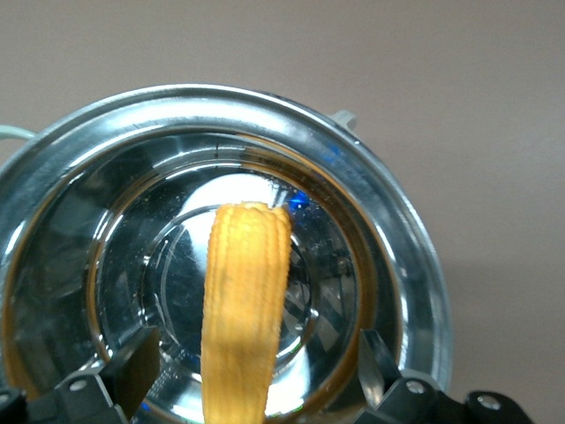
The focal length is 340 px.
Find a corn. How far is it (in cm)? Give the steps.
Pixel: (250, 238)
Edges: (204, 310), (281, 317)
Span in pixels = √((281 - 204)² + (317 - 310)²) = 77 px
Physical span ≈ 4.2 cm
Distance = focal length × physical span / span in pixels = 340 × 4.2 / 77 = 18.5 cm
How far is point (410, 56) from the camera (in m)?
0.290
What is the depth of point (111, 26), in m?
0.297
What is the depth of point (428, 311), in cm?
15.6
